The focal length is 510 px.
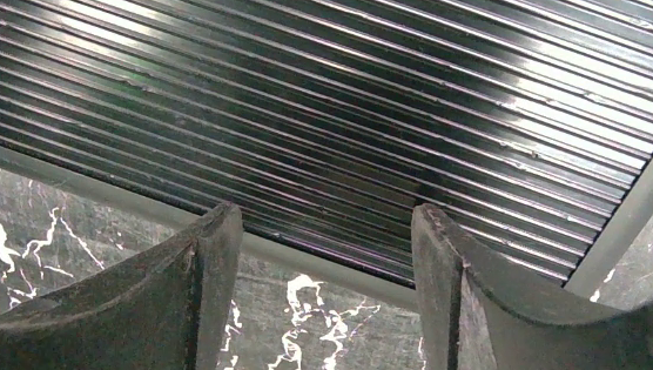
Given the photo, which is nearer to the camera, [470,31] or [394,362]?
[470,31]

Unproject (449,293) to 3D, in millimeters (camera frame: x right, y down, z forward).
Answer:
(22, 19, 93)

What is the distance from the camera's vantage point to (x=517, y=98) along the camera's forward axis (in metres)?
0.13

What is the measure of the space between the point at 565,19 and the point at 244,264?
193mm

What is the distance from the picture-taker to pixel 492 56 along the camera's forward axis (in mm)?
124

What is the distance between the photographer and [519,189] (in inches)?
5.51

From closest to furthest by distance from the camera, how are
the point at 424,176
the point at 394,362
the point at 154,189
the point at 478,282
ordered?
1. the point at 478,282
2. the point at 424,176
3. the point at 154,189
4. the point at 394,362

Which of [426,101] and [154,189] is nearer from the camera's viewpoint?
[426,101]

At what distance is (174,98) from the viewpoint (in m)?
0.15

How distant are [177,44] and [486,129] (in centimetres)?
8.7

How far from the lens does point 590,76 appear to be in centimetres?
12.1

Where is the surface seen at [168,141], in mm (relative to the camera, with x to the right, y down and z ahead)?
(-47, -13, 155)

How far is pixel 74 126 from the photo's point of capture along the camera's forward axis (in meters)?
0.16

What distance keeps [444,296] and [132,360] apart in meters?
0.06

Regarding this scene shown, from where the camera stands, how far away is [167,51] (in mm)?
140

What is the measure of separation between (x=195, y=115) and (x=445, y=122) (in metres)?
0.07

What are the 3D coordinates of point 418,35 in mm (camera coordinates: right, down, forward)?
(23, -37, 125)

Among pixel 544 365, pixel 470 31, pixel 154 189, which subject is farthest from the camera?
pixel 154 189

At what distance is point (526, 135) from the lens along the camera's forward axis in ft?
0.43

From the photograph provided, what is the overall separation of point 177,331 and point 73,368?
1.45 inches

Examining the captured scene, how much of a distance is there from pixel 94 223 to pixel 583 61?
0.24 m

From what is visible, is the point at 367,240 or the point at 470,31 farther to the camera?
the point at 367,240

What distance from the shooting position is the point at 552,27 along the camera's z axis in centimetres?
11.7
